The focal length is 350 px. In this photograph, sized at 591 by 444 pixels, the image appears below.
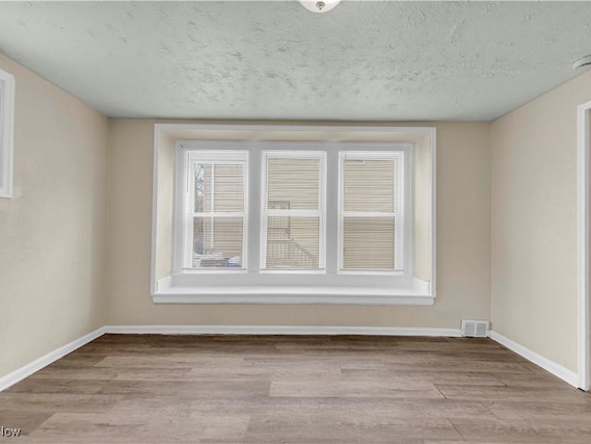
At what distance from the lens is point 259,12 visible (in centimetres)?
184

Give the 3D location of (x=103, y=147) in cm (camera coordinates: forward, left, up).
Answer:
(363, 199, 77)

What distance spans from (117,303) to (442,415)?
3.19m

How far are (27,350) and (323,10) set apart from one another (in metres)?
3.06

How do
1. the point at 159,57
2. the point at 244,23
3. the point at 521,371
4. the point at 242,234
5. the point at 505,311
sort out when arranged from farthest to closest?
the point at 242,234
the point at 505,311
the point at 521,371
the point at 159,57
the point at 244,23

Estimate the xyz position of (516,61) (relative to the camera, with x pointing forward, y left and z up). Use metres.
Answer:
(2.36, -1.48, 1.07)

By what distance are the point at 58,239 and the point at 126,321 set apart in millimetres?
1180

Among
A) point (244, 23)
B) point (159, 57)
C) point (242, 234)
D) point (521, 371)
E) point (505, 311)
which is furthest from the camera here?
point (242, 234)

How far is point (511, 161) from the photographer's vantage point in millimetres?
3379

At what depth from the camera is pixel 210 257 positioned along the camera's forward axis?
4.16 metres

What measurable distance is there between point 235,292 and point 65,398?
172 cm

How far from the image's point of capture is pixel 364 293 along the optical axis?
12.3 ft

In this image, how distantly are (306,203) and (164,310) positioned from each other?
196 cm

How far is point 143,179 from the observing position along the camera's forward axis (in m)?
3.72

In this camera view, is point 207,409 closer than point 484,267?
Yes

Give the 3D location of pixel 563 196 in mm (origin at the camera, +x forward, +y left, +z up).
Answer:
(2709, -2065, 200)

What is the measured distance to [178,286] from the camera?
407 centimetres

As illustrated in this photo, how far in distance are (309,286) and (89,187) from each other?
8.22 feet

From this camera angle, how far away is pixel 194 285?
13.4 ft

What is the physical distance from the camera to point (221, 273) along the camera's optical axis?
4092 mm

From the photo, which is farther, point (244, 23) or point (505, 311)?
point (505, 311)

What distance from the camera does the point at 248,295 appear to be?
3.67m
